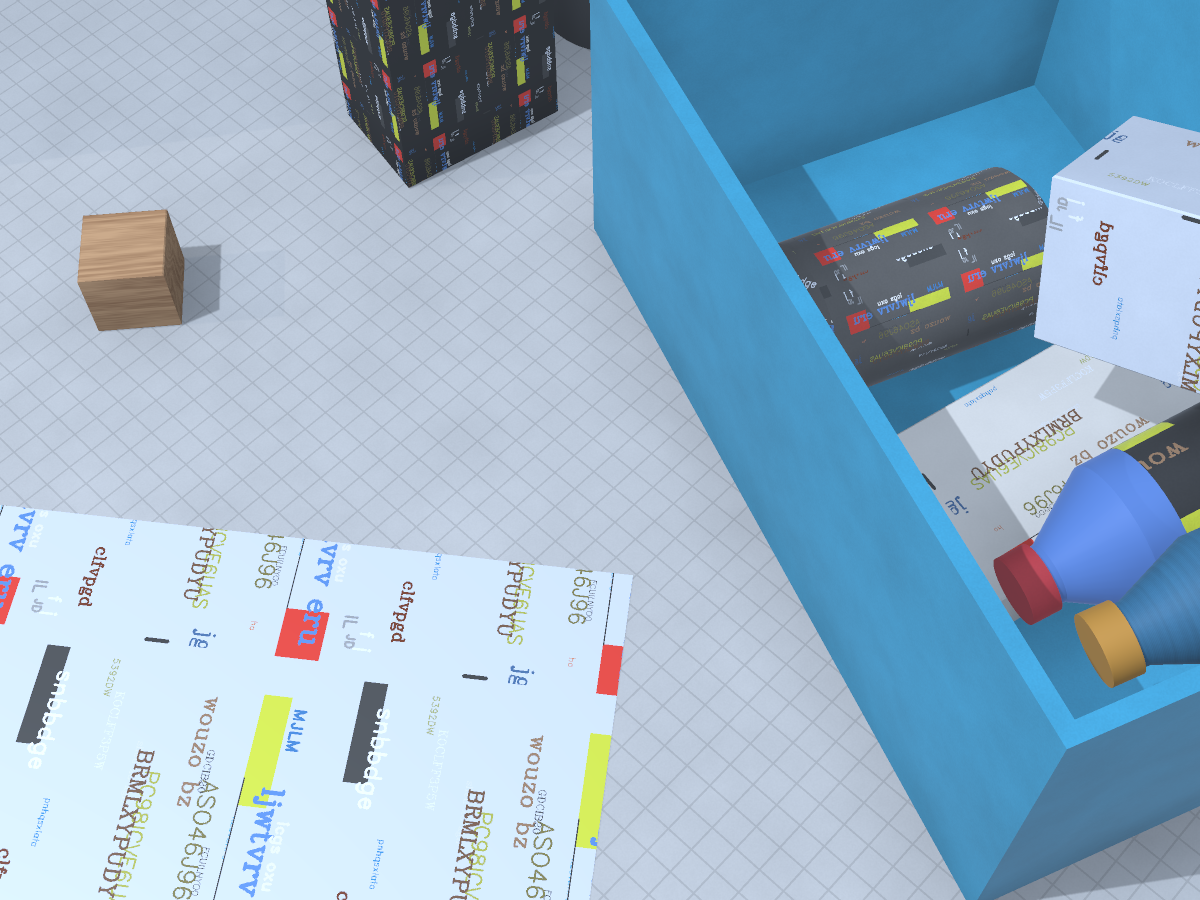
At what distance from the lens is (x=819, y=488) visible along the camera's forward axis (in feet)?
2.21

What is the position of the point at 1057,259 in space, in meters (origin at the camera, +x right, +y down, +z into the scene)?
(0.180, -0.075, 0.672)

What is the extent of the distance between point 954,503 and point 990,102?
27.5 cm

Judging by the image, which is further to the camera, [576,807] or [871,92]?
[871,92]

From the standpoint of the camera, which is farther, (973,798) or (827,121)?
(827,121)

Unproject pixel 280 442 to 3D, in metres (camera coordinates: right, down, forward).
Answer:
(-0.150, -0.004, 0.799)

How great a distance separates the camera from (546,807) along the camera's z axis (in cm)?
70.4

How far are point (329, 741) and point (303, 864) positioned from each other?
2.10 inches

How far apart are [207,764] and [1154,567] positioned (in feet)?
1.28

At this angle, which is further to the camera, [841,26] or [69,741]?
[841,26]

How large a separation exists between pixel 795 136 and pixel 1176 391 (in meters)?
0.23

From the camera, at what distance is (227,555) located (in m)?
0.77

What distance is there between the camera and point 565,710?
0.73 metres

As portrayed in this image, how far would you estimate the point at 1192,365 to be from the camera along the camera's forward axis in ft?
2.15

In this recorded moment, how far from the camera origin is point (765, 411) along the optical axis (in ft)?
2.31

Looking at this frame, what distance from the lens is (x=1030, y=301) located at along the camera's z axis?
0.78 meters

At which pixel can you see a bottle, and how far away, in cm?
(1109, 522), 66.3 cm

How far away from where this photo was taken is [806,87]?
0.83m
